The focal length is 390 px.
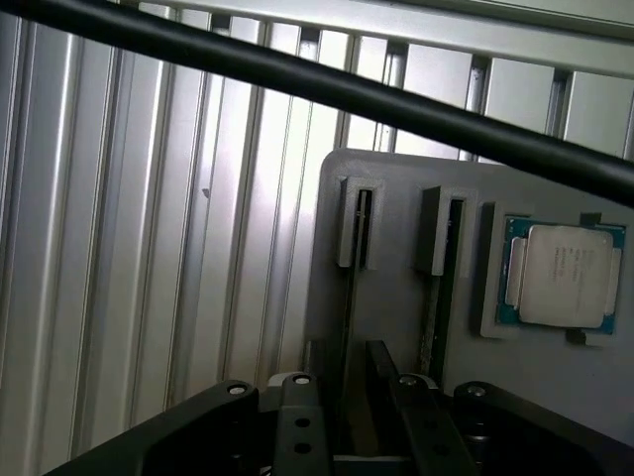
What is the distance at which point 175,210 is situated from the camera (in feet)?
0.573

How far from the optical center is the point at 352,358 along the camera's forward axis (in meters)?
0.173

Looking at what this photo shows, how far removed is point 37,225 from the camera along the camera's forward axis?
6.77 inches

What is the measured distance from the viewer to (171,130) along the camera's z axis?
0.567 feet

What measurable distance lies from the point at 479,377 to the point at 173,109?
183 millimetres

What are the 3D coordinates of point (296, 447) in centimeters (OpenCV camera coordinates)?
(-0.4, 4.1, 7.8)

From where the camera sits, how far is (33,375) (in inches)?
6.89

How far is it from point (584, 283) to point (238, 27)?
0.186 meters

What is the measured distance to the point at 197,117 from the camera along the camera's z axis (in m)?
0.173

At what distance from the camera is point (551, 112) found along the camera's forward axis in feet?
0.599

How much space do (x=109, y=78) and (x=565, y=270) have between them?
0.213m

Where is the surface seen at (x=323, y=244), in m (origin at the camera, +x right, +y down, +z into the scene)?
(0.003, 0.001, 0.173)

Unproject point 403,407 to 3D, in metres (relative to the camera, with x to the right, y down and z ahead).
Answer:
(0.021, 0.039, 0.093)

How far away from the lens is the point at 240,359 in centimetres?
17.8

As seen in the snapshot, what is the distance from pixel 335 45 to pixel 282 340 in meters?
0.136

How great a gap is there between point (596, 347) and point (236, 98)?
0.201 meters

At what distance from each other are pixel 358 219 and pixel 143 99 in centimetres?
11.0

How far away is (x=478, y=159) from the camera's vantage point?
7.08 inches
